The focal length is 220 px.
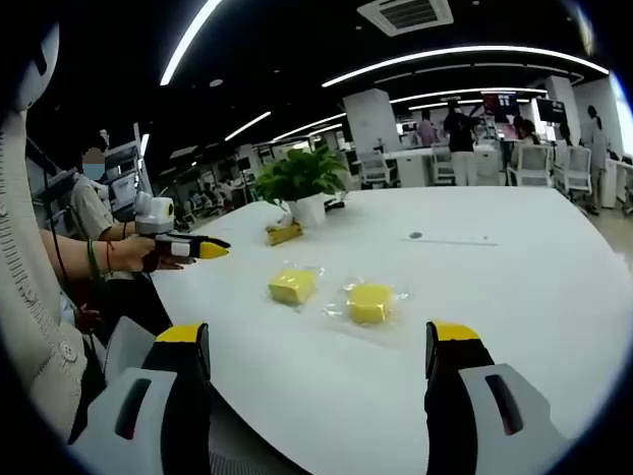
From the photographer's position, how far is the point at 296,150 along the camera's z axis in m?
0.760

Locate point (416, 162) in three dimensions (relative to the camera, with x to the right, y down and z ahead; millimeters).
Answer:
(1475, -1100, 2783)

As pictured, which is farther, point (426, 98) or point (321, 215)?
point (426, 98)

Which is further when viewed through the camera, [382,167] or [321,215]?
[382,167]

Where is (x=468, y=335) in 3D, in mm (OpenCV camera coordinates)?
(72, 47, 75)

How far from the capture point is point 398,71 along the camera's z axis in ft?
12.357

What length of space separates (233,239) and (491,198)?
121.1 cm

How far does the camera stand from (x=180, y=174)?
490.0 centimetres

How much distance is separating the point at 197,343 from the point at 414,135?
5791mm

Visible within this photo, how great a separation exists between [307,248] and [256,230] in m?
0.470

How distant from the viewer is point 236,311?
0.467 meters

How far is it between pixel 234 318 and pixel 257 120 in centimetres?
570.8

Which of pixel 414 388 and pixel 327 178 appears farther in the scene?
pixel 327 178

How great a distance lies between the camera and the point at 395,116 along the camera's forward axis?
4.860m

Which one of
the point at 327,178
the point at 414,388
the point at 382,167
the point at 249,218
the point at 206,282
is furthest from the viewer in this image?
the point at 382,167

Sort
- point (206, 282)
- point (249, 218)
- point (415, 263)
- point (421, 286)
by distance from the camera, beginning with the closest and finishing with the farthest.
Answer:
point (421, 286)
point (415, 263)
point (206, 282)
point (249, 218)

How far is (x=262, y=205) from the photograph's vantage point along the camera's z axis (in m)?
1.703

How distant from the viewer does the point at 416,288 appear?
38.6cm

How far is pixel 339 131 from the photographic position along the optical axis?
5.176 m

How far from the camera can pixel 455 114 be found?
1968 millimetres

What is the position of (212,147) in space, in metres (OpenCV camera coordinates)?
(-2.919, -2.482, 5.130)

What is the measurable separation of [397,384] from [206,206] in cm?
594.6

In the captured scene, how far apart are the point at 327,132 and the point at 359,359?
5757 mm
